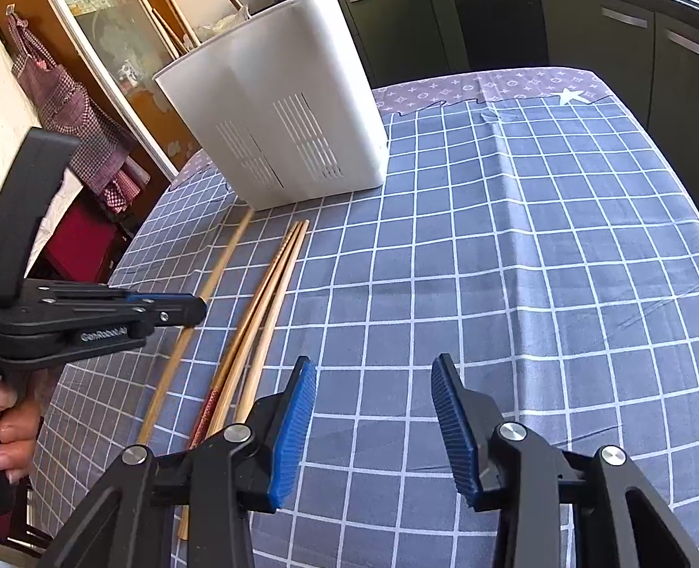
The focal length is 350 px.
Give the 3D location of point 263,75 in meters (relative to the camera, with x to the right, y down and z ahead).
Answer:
(-0.057, -0.134, 0.194)

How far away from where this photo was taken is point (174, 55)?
1.399 meters

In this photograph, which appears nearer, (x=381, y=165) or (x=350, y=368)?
(x=350, y=368)

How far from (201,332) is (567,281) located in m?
0.248

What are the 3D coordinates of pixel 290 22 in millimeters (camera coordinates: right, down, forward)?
(-37, -152, 161)

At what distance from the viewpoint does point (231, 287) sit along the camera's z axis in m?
0.262

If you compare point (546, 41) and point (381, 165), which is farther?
point (546, 41)

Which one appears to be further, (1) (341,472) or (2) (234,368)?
(2) (234,368)

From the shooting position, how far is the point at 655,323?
0.129 metres

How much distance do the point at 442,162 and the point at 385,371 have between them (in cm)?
17.3

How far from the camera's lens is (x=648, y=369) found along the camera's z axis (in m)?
0.119

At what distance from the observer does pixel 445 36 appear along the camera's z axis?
4.486 feet

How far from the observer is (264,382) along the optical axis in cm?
20.0

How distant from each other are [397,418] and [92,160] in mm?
1356

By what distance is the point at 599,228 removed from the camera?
0.568ft

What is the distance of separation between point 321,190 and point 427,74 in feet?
5.644

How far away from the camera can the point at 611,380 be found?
0.126m

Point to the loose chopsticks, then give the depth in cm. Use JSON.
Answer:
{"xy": [263, 299], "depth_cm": 23.4}

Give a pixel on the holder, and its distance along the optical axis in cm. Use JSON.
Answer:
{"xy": [286, 124], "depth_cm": 22.6}
